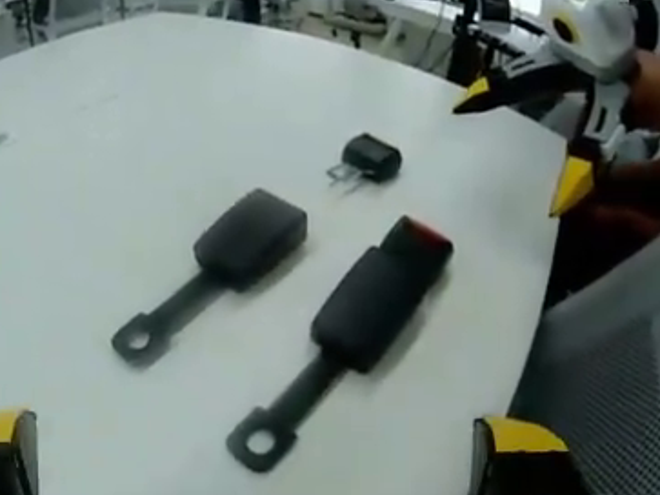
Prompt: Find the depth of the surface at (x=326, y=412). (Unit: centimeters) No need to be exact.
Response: 20 centimeters.

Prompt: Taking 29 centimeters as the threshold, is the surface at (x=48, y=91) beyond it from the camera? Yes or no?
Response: Yes.

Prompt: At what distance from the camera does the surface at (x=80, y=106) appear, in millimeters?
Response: 398 millimeters.

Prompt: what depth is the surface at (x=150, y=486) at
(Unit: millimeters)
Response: 145 millimeters.

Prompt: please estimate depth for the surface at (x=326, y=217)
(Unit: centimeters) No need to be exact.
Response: 32 centimeters.

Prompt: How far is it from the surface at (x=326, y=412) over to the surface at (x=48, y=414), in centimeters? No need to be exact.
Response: 15 centimeters.

